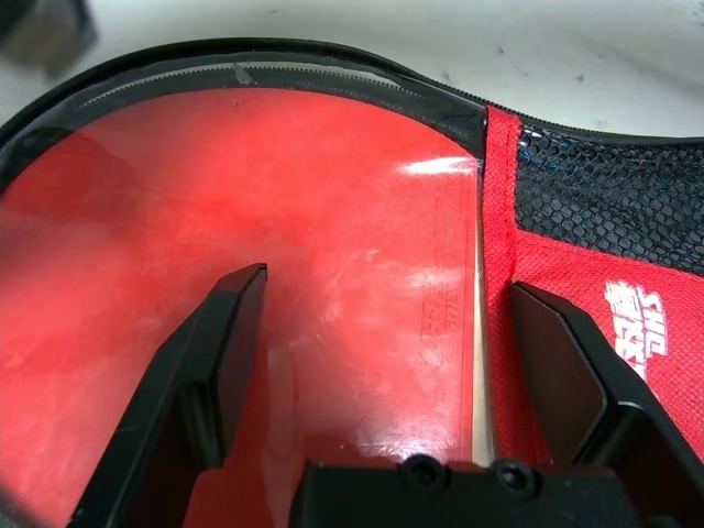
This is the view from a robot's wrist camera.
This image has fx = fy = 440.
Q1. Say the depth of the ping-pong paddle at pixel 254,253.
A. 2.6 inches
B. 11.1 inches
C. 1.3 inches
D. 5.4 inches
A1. D

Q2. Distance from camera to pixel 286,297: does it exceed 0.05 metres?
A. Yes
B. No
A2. A

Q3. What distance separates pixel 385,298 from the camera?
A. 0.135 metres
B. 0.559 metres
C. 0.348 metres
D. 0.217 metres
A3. A

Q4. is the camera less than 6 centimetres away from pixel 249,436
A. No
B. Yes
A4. A

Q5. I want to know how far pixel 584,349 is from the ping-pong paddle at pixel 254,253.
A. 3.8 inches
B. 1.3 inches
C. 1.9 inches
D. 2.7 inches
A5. A

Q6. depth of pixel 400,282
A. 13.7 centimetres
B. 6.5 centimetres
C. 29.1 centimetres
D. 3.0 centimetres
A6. A

